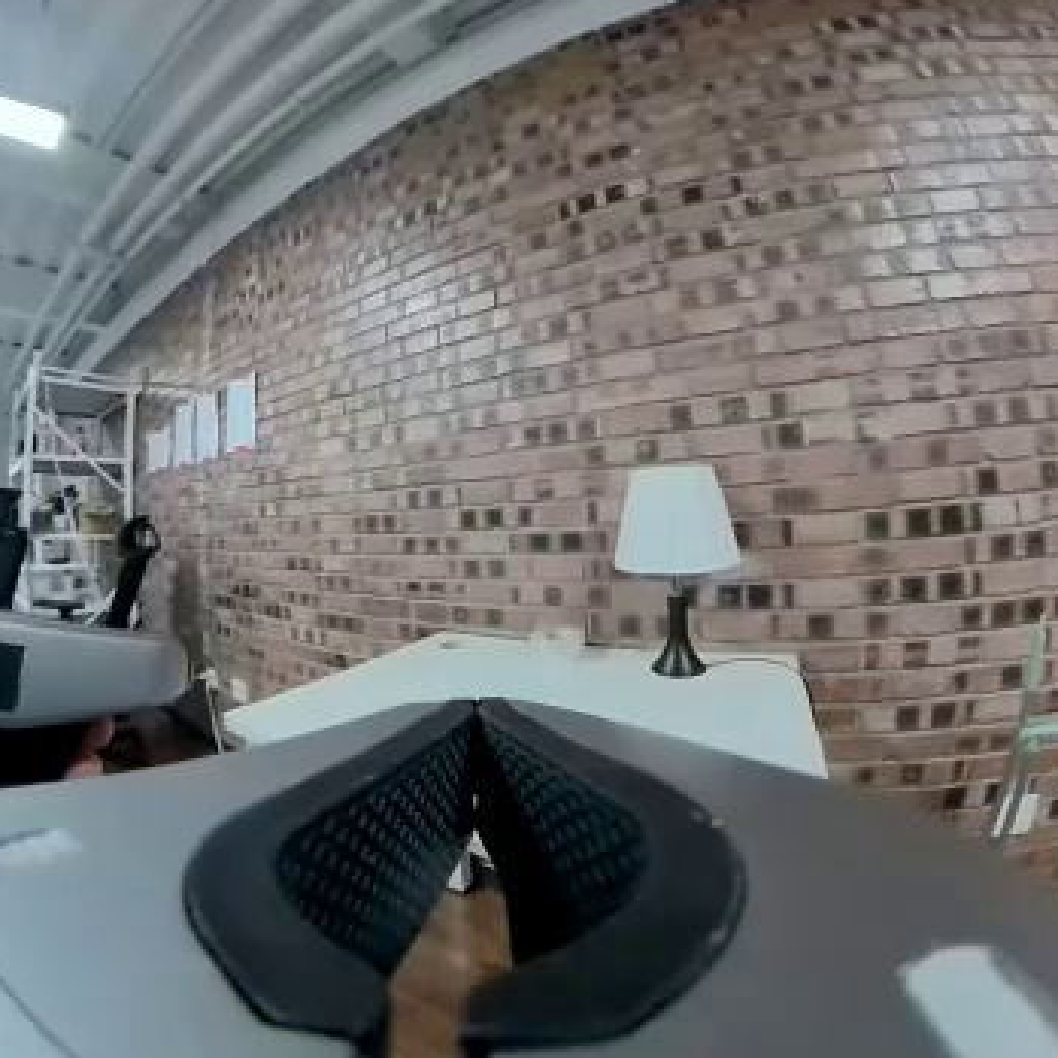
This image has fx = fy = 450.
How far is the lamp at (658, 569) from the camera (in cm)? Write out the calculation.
Physical span ≈ 17.0 cm
Edges: (619, 569), (729, 569)
Span in pixels = 729 - 619 = 110 px
Depth = focal length × physical span / span in pixels = 450 × 17.0 / 110 = 69.5 cm
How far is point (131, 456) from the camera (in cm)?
230.9
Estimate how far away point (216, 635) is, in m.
1.734
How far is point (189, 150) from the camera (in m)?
1.445
